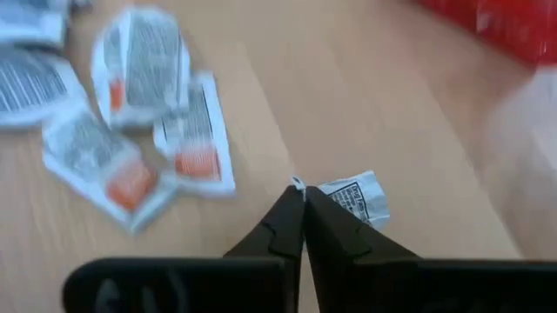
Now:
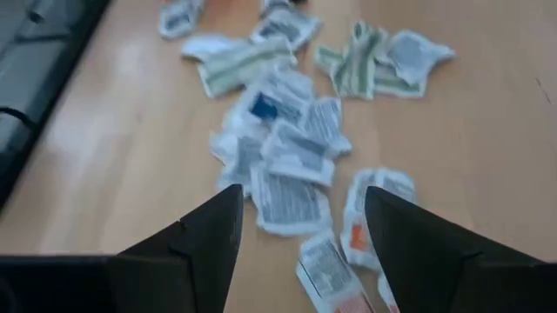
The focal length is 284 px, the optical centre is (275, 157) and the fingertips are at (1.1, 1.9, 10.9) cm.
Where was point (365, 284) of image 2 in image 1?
[141, 145]
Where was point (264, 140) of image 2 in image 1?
out of view
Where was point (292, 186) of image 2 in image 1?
[8, 58]
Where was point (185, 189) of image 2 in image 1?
out of view
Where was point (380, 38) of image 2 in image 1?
out of view
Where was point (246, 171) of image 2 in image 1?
out of view
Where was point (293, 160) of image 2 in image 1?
out of view
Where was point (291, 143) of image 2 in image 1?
out of view
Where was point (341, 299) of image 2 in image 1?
[114, 170]
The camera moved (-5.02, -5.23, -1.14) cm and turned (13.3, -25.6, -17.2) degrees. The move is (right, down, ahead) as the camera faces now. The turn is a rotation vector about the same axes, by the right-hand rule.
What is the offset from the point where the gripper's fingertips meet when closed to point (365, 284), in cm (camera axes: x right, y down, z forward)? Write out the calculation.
Match in image 1: (141, 145)
Lens distortion: small
Without the rotation = (141, 145) rotated by (-13.3, 25.6, 17.2) degrees = (274, 192)
Parallax in y = 192 − 284 = -92 px
Pixels from centre = 192 − 157 = 35 px
Depth = (focal length × move down − pixels from centre × move ahead) / parallax = (284 × (-5.23) − 35 × (-1.14)) / (-92) = (-1485.32 − (-39.9)) / (-92) = -1445.42 / (-92) = 15.7 cm
Right of the camera = (x − centre x) × depth / focal length = (365 − 275) × 15.7 / 284 = 5.0 cm
Down from the camera = (y − centre y) × depth / focal length = (284 − 157) × 15.7 / 284 = 7.0 cm
From the fingertips = (right, down, depth) − fingertips = (5.0, 7.0, 15.7) − (1.1, 1.9, 10.9) = (3.9, 5.1, 4.8) cm
Would the fingertips close on that exact spot? no
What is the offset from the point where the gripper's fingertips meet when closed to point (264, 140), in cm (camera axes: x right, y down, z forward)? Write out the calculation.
Match in image 1: out of view, so can't triangulate
Estimated depth ≈ 19.7 cm
Right of the camera = (x − centre x) × depth / focal length = (264 − 275) × 19.7 / 284 = -0.8 cm
Down from the camera = (y − centre y) × depth / focal length = (140 − 157) × 19.7 / 284 = -1.2 cm
From the fingertips = (right, down, depth) − fingertips = (-0.8, -1.2, 19.7) − (1.1, 1.9, 10.9) = (-1.9, -3.1, 8.8) cm
Would the fingertips close on that exact spot? no
